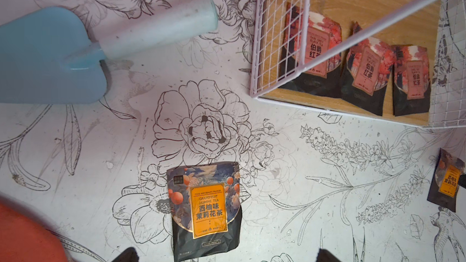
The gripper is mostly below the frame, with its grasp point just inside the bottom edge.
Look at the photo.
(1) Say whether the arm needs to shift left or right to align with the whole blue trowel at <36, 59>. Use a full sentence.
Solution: Relative to the end effector, the whole blue trowel at <36, 59> falls on the left.
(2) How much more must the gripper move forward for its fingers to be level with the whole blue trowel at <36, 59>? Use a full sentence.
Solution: Along the tool axis, the whole blue trowel at <36, 59> sits beyond the tool tip by 0.10 m.
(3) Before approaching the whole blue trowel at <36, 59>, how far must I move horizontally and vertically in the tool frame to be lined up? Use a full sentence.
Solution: The in-plane displacement from the gripper axis to the whole blue trowel at <36, 59> amounts to 0.15 m left and 0.08 m up.
